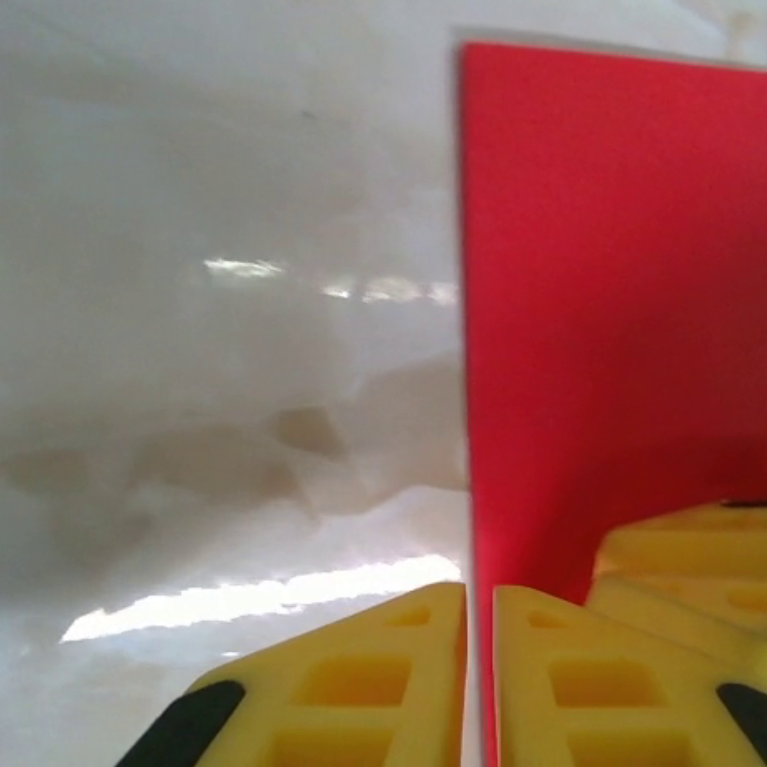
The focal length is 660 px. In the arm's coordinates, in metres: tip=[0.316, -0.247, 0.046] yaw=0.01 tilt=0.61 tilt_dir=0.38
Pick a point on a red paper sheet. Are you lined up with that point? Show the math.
Red paper sheet: at (633, 187)
Where the gripper would land if lowered vertically: (385, 526)
Gap right in the image ≈ 0.055 m
Gap up in the image ≈ 0.060 m
Image right, in the arm's axes = (cos(yaw), sin(yaw)) = (cos(0.01), sin(0.01)) = (1.000, 0.010)
Image up, in the arm's axes = (-sin(yaw), cos(yaw)) = (-0.010, 1.000)
Move = gap right × image right + gap up × image up = 0.055 × (1.000, 0.010) + 0.060 × (-0.010, 1.000) = (0.054, 0.061) m
Target = tip + move = (0.316, -0.247) + (0.054, 0.061) = (0.370, -0.186) m
Distance to move = √(0.054² + 0.061²) = 0.081 m
Lined up (within 0.02 m)? 0.081 ≥ 0.02, so no
